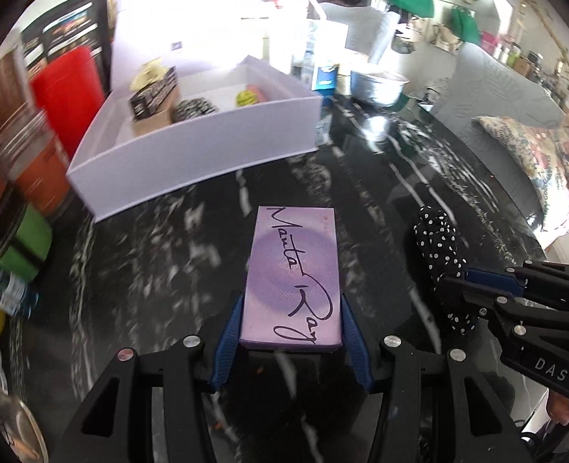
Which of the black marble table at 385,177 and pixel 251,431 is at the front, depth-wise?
Going with pixel 251,431.
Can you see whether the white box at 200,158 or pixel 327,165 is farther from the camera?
Pixel 327,165 sits farther back.
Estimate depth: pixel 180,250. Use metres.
About 0.149 m from the camera.
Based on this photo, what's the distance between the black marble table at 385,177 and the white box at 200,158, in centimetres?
16.6 cm
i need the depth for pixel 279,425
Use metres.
It's about 0.090 m away.
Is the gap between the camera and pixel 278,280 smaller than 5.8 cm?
No
